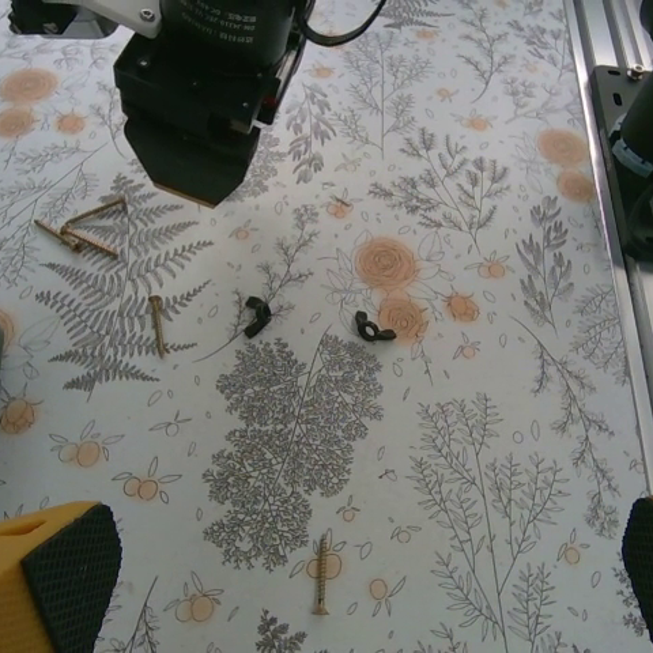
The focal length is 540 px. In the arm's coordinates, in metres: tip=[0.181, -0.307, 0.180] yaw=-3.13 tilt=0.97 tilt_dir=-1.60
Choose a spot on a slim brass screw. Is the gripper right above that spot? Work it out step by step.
Slim brass screw: pixel (86, 238)
Going straight down, the gripper lands at: (350, 594)
Gap right in the image: about -0.163 m
Gap up in the image: about 0.196 m
Image right, in the arm's axes = (cos(yaw), sin(yaw)) = (cos(-3.13), sin(-3.13)) = (-1.000, -0.012)
Image up, in the arm's axes = (-sin(yaw), cos(yaw)) = (0.012, -1.000)
Move = gap right * image right + gap up * image up = -0.163 * (-1.000, -0.012) + 0.196 * (0.012, -1.000) = (0.165, -0.194) m
Goal = tip + move = (0.181, -0.307) + (0.165, -0.194) = (0.346, -0.501) m
Distance to move = sqrt(0.165^2 + (-0.194)^2) = 0.255 m
Lined up (within 0.02 m)? 0.255 >= 0.02, so no
